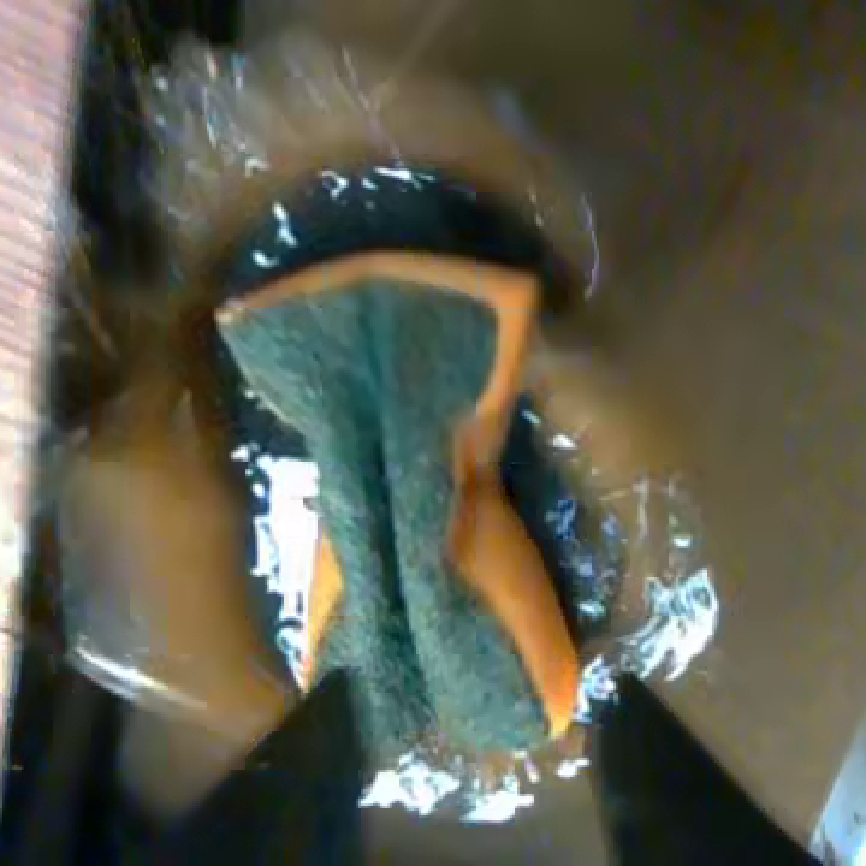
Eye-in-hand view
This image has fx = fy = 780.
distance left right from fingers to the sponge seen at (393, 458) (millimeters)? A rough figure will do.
13 mm left.
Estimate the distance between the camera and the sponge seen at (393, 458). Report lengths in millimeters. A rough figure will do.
121 mm.
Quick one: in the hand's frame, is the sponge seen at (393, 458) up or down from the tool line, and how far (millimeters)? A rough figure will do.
16 mm up.
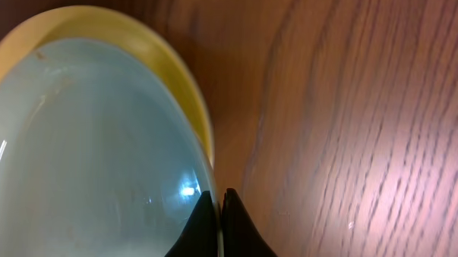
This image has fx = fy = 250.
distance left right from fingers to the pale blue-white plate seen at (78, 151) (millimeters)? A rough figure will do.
78 mm left.
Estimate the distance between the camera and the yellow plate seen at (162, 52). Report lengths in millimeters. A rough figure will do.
162 mm.
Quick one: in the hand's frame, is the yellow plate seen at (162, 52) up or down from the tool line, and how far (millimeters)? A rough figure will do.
44 mm up.
